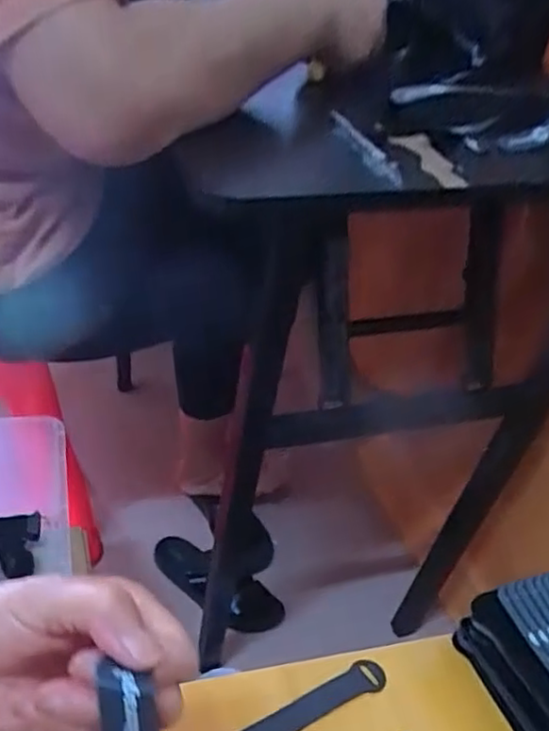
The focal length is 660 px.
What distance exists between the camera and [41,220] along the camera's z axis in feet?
2.390

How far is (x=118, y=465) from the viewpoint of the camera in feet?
5.377

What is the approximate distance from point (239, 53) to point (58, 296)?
30.0 centimetres

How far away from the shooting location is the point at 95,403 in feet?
5.153

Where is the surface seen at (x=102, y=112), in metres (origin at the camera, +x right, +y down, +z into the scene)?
(-0.168, -0.220, 0.689)

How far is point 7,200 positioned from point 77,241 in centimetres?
8.1

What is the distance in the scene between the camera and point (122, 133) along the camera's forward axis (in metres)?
0.718

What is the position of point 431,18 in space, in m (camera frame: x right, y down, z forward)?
(0.169, -0.374, 0.951)

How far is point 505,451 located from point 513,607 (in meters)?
0.427

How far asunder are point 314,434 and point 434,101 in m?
0.313

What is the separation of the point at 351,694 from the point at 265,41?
1.856ft

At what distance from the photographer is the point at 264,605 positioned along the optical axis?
3.443ft

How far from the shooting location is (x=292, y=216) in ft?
2.296

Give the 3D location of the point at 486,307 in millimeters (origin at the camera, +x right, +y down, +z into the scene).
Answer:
(214, -43, 771)

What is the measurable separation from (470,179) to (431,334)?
0.205 meters

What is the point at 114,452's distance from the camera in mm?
1627

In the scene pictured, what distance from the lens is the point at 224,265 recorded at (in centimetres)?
76.4

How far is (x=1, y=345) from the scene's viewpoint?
2.736ft
